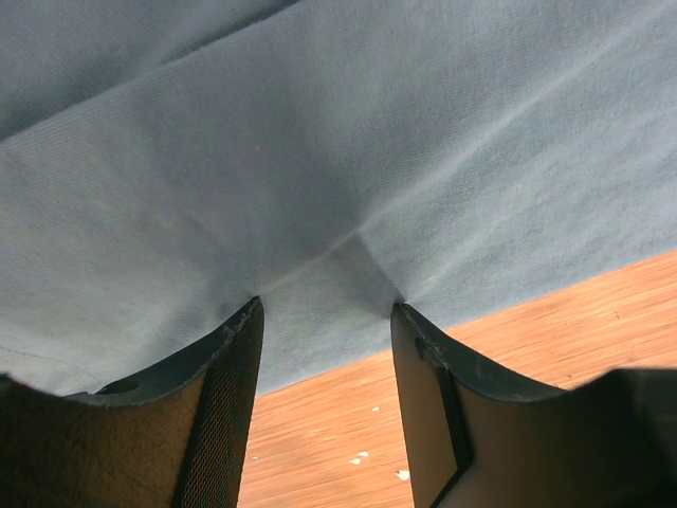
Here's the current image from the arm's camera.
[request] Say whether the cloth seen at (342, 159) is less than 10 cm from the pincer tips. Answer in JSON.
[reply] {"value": true}
